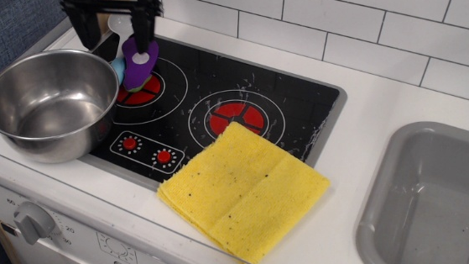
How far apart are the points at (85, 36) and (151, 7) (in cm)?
7.8
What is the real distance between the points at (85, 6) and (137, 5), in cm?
5.6
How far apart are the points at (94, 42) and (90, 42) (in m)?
0.009
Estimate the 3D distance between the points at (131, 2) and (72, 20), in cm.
6.1
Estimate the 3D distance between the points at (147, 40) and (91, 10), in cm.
6.1
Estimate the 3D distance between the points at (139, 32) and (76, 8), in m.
0.063
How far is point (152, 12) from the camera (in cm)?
47.3
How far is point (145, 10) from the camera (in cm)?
46.5
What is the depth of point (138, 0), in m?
0.467
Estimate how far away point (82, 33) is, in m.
0.498
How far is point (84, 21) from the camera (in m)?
0.492
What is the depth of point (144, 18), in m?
0.468
